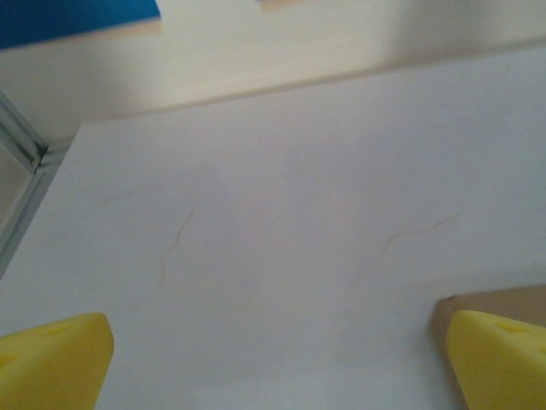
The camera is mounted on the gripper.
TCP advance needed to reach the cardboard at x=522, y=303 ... 11.8cm
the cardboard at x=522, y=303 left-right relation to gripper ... right
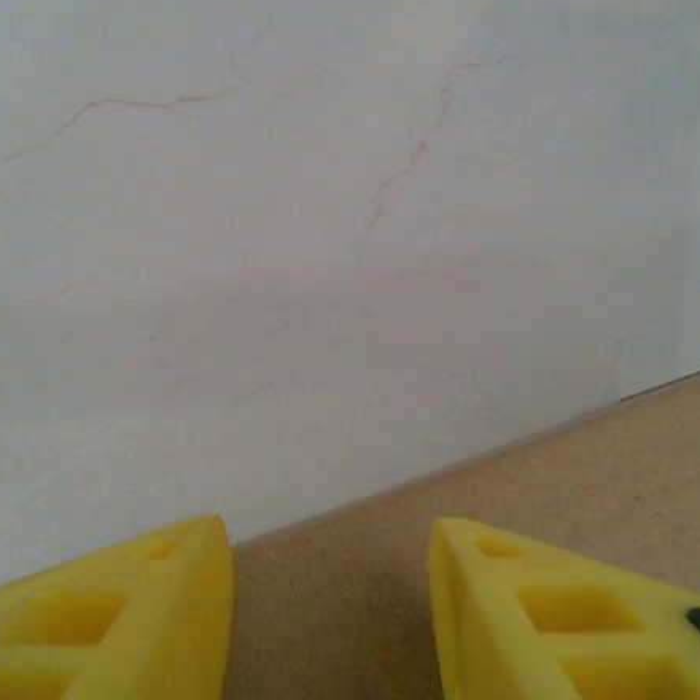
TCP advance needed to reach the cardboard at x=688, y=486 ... 3.9cm
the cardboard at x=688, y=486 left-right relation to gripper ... right
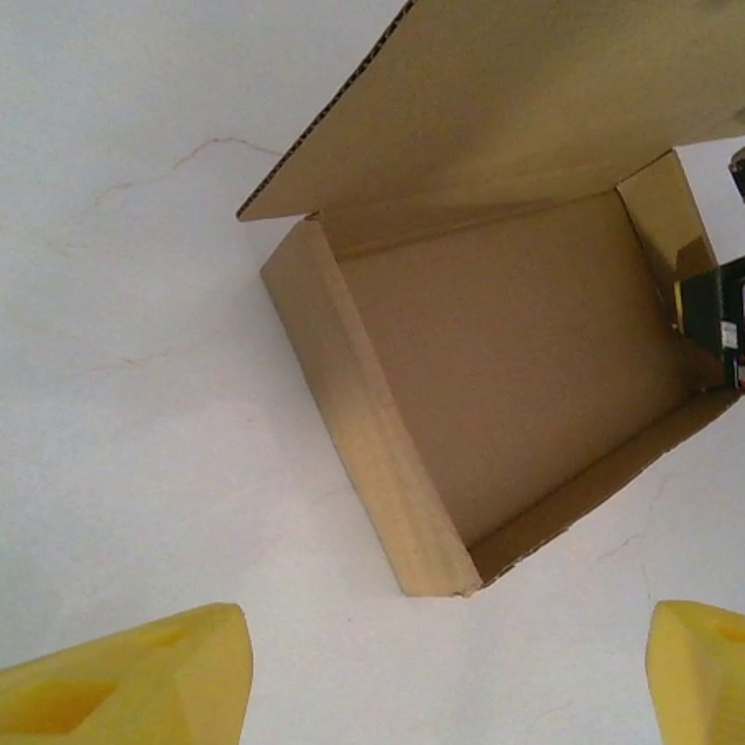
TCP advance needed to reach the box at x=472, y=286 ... 27.5cm
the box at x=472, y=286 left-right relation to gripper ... right
